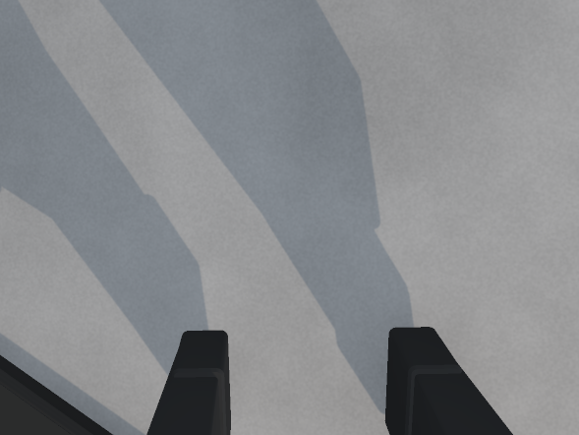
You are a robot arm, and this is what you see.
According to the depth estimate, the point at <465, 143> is 5.0 inches from the camera.
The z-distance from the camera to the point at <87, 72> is 5.1 inches.
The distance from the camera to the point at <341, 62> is 5.0 inches.
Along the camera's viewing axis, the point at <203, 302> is 5.1 inches out.
